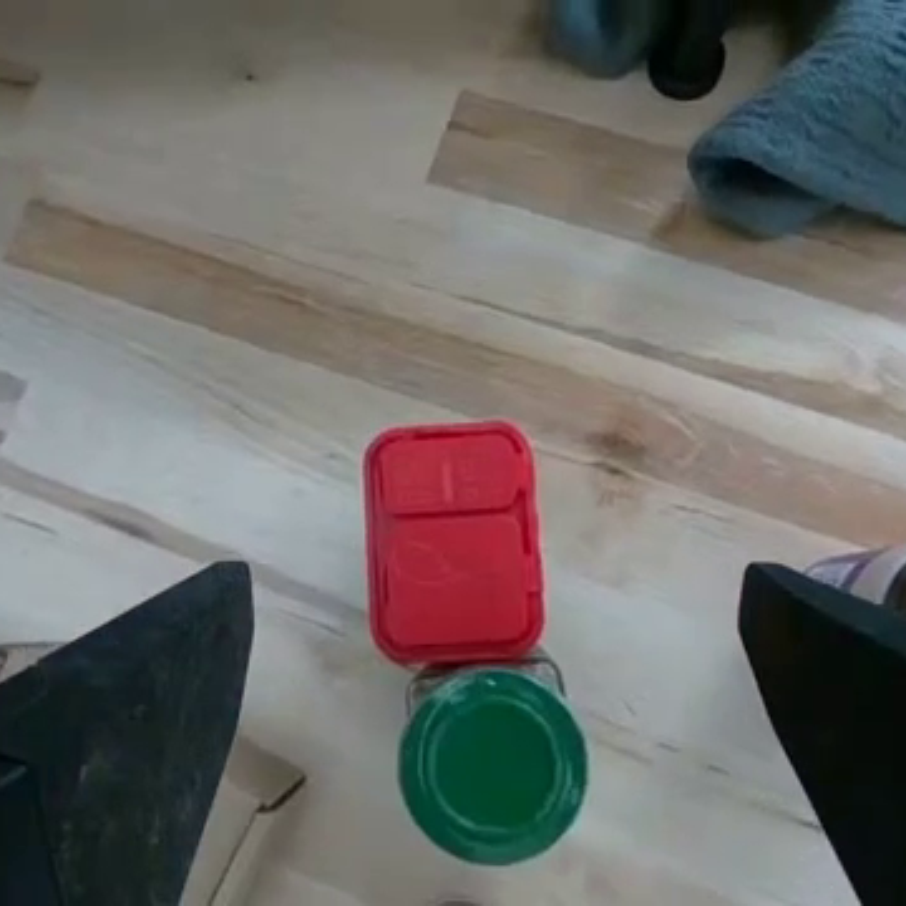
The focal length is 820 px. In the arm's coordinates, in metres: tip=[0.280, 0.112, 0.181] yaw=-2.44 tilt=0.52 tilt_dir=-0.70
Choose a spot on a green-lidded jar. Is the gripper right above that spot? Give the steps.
Green-lidded jar: pixel (492, 771)
Going straight down, the gripper lands at: (507, 592)
Gap right in the image ≈ -0.004 m
Gap up in the image ≈ -0.041 m
Image right, in the arm's axes = (cos(yaw), sin(yaw)) = (cos(-2.44), sin(-2.44)) = (-0.764, -0.645)
Image up, in the arm's axes = (-sin(yaw), cos(yaw)) = (0.645, -0.764)
Move = gap right × image right + gap up × image up = -0.004 × (-0.764, -0.645) + (-0.041) × (0.645, -0.764) = (-0.023, 0.034) m
Target = tip + move = (0.280, 0.112) + (-0.023, 0.034) = (0.257, 0.146) m
Length of the move = √((-0.023)² + 0.034²) = 0.041 m
Lined up (within 0.02 m)? 0.041 ≥ 0.02, so no
